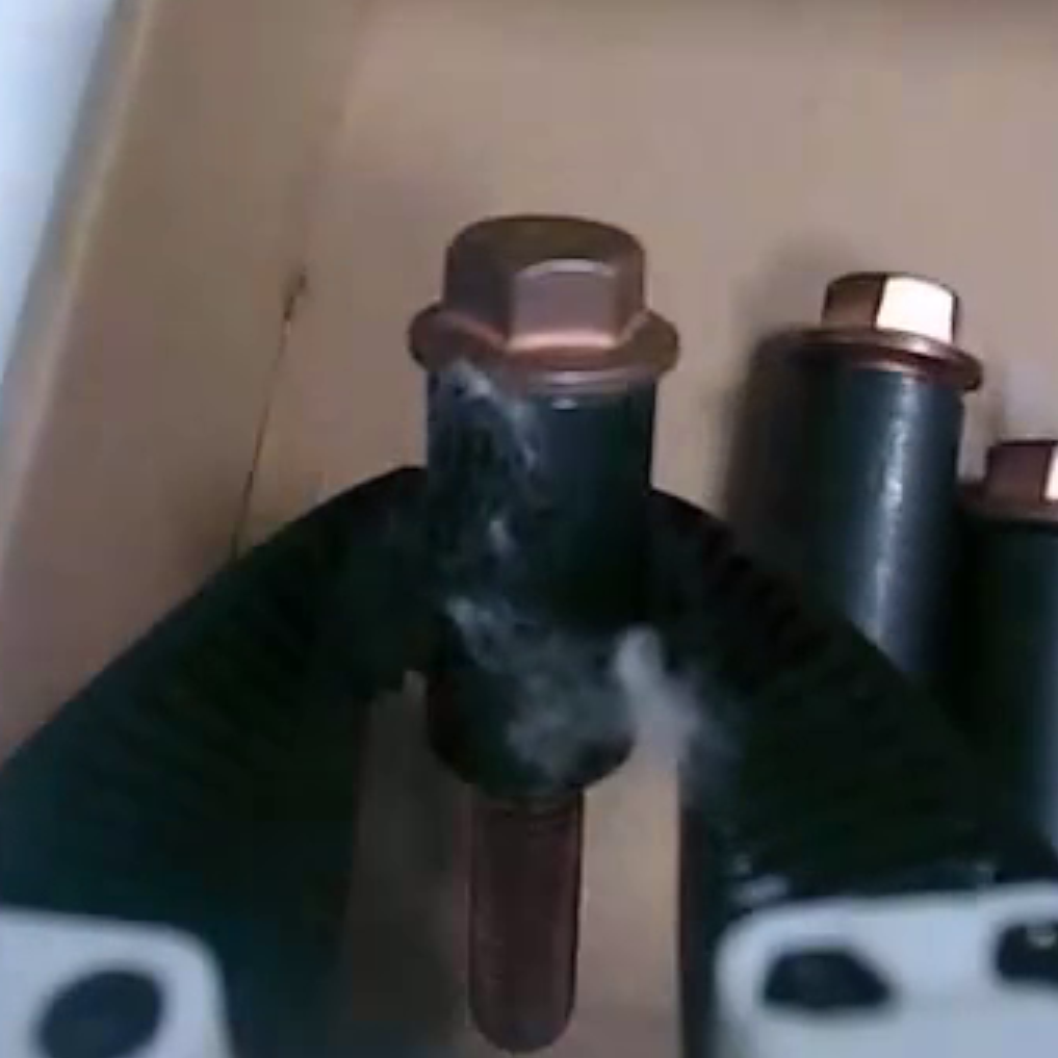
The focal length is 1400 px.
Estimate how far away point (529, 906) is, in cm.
13.2
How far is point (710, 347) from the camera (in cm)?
17.6
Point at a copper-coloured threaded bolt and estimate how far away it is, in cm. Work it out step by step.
Position in the image: (522, 837)
Edges: (468, 921), (574, 925)
Apparent span = sqrt((574 - 468)**2 + (925 - 921)**2) = 106 px
Real span ~ 1.0 cm
Depth = focal length * real span / apparent span = 1400 * 1.0 / 106 = 13.2 cm
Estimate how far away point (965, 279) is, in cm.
17.5
